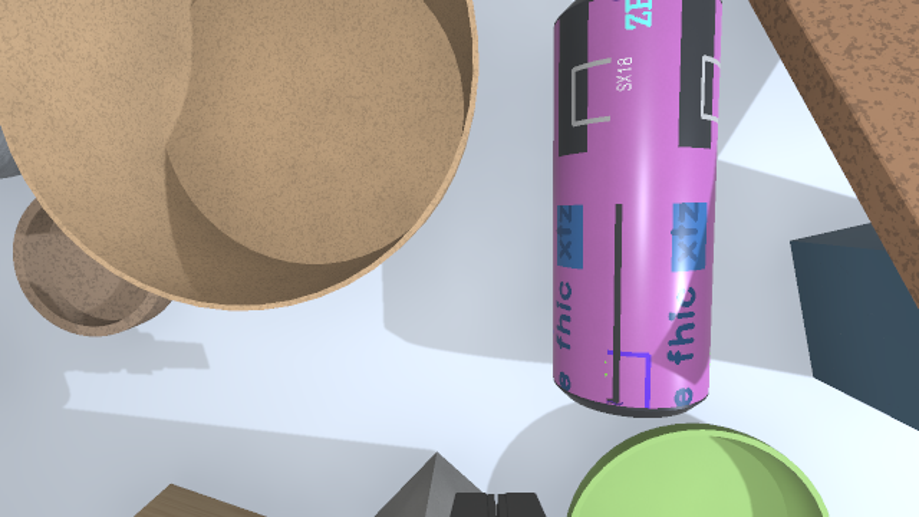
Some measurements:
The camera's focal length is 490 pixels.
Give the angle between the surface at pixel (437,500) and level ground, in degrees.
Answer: about 90 deg
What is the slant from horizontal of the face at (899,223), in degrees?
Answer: about 90 deg
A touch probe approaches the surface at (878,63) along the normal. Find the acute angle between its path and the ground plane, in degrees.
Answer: about 64 deg
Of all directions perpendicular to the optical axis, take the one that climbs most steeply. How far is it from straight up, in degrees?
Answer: about 84 deg
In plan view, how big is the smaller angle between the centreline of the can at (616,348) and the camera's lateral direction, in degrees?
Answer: about 89 deg
